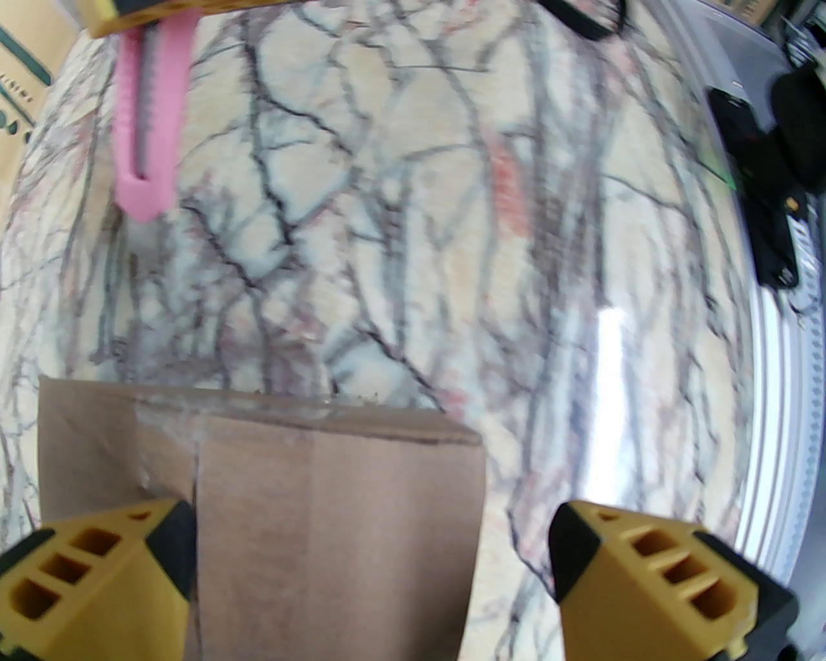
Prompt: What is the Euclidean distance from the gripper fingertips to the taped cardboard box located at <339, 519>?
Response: 0.5cm

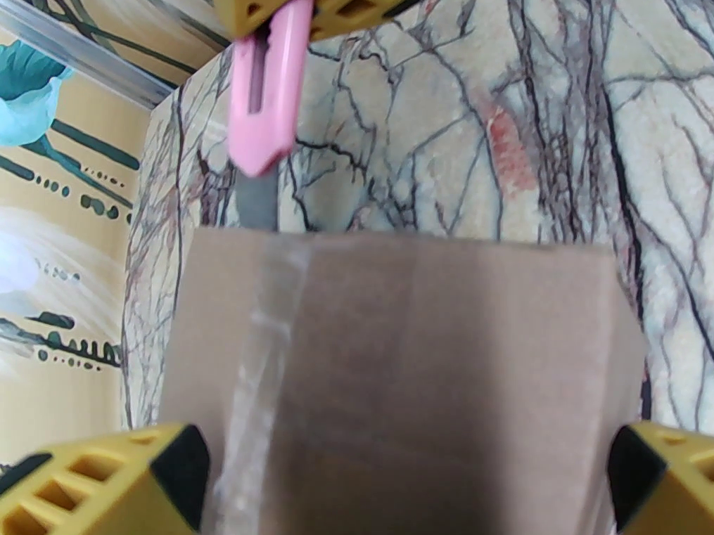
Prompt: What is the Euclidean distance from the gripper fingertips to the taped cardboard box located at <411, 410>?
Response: 1.3cm

